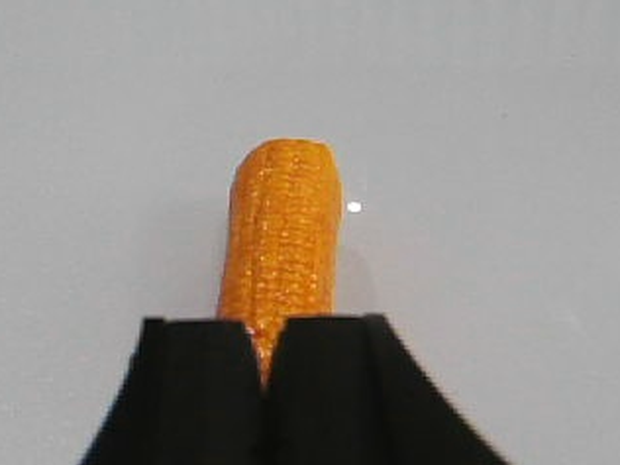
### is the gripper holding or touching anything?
The dark gripper fingers are at the lower end of an orange corn cob, but I can't tell for sure whether they're gripping it.

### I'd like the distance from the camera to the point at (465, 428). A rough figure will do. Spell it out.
Ten centimetres.

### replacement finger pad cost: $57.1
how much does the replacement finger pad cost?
The replacement finger pad costs $57.1.

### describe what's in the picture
An orange-yellow corn cob lies on a plain light grey surface, with dark gripper fingers covering its lower end.

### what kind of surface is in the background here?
It's a plain, light grey surface.

